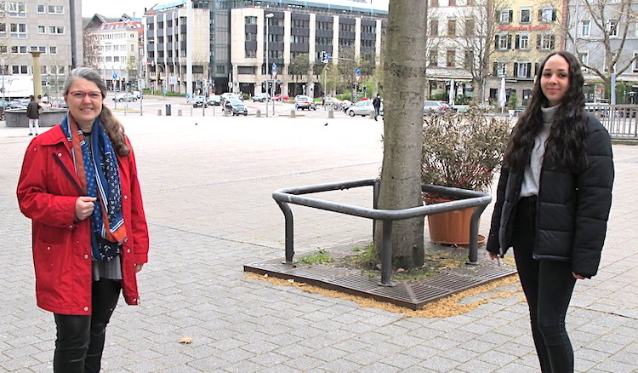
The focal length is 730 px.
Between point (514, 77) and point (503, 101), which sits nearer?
point (503, 101)

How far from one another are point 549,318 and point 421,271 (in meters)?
3.03

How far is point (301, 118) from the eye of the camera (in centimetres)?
4747

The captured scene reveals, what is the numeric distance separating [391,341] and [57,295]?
238 centimetres

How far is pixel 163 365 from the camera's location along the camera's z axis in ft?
14.8

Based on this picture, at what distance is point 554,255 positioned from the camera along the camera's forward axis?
346cm

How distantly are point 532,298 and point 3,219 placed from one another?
804cm

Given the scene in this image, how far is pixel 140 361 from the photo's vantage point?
4582 millimetres

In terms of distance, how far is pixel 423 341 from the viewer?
4922 millimetres

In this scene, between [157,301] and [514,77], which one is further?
[514,77]

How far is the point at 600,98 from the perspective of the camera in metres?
60.7

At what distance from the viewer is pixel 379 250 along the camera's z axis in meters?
6.67

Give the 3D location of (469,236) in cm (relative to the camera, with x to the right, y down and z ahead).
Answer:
(144, 47, 698)

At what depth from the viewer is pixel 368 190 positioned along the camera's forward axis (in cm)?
1279

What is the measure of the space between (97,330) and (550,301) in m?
2.21

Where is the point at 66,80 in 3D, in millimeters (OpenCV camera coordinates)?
(-1188, -499, 3455)

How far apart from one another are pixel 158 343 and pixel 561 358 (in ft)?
8.61

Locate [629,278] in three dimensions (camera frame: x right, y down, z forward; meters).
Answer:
(2.81, 0.83, 6.63)

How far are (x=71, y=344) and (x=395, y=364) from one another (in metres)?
1.99

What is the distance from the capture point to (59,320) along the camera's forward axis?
3.38 m

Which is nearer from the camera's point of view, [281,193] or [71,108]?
[71,108]

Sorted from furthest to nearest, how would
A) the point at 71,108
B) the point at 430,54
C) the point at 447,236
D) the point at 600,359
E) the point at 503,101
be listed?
the point at 430,54 > the point at 503,101 > the point at 447,236 > the point at 600,359 > the point at 71,108

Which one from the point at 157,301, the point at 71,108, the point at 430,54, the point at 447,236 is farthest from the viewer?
the point at 430,54
